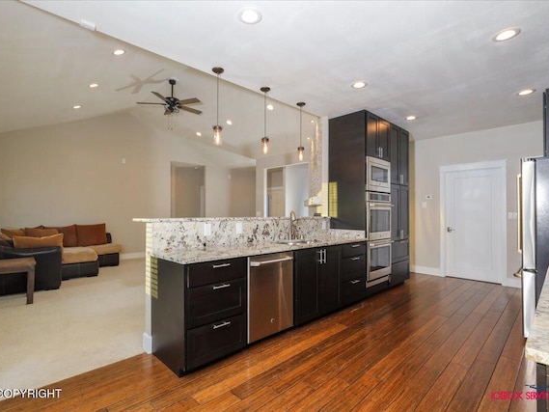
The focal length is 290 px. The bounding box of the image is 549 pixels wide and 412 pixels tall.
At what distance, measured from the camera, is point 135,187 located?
25.2 ft

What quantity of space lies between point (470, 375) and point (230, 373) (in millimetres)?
1775

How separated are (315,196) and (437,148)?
2920 millimetres

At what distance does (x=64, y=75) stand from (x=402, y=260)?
5605 millimetres

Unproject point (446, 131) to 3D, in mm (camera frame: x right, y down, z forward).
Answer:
(2976, -1291, 5226)

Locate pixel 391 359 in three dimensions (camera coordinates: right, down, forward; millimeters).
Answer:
(950, 1252, 2440)

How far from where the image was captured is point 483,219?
518 centimetres

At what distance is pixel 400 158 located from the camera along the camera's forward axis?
4861mm

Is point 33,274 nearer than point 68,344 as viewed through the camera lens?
No

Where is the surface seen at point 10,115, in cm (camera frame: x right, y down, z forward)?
(-440, -151, 475)

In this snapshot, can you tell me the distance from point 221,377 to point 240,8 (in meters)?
2.57

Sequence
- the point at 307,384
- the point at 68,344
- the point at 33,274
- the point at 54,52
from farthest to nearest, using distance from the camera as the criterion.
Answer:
the point at 33,274 > the point at 54,52 > the point at 68,344 > the point at 307,384

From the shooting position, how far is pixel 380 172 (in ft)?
14.2

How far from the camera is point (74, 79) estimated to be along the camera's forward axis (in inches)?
159

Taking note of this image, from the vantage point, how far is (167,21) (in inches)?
81.3

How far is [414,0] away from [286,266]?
7.46ft

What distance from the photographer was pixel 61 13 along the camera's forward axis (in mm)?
1967

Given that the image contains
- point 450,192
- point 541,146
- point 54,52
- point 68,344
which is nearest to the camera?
point 68,344

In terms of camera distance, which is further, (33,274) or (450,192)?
(450,192)

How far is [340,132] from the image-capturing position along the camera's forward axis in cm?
425

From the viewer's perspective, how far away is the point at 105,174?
7.18 m

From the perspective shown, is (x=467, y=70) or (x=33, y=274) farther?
(x=33, y=274)

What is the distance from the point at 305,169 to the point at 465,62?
233 centimetres
